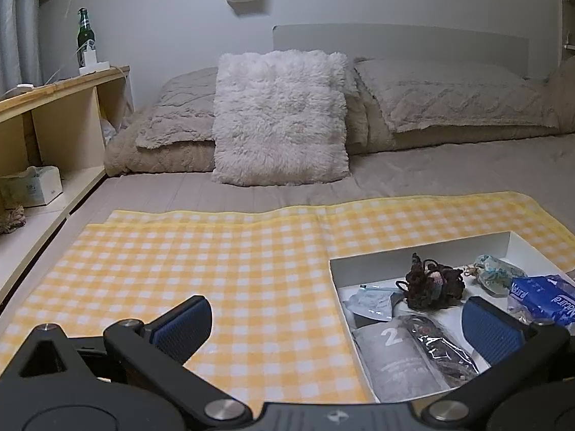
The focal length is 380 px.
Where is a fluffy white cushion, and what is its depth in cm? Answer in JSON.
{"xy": [281, 120], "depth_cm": 92.3}
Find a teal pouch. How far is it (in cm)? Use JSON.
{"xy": [493, 273], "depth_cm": 50.0}
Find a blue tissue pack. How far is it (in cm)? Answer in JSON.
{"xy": [551, 300], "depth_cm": 39.3}
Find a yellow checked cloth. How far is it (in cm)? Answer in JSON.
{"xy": [214, 262], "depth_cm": 62.8}
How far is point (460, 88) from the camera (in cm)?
120.0
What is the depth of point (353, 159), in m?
1.12
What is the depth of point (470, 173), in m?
0.98
